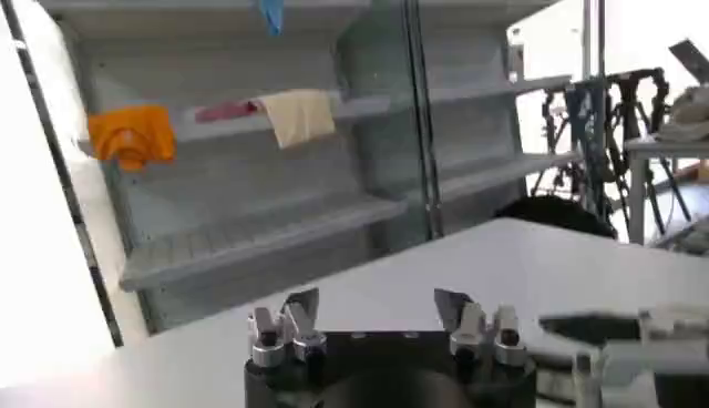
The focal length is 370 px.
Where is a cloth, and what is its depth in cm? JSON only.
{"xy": [131, 133], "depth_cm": 90.4}
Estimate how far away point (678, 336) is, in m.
0.207
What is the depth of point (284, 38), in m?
1.416
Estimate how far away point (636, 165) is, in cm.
121.3
